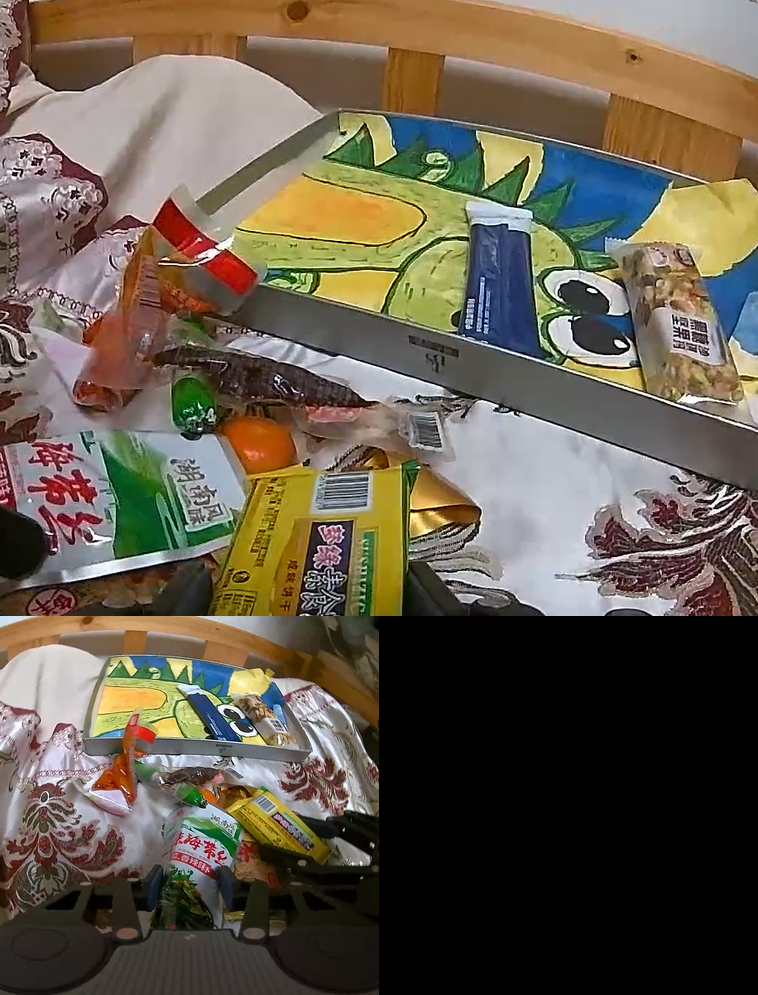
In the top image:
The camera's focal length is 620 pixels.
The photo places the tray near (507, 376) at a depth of 10.4 inches.
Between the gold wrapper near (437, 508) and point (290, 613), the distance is 3.9 inches.
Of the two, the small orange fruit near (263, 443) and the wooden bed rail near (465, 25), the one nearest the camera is the small orange fruit.
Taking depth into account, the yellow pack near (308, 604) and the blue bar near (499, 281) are 9.7 inches apart.
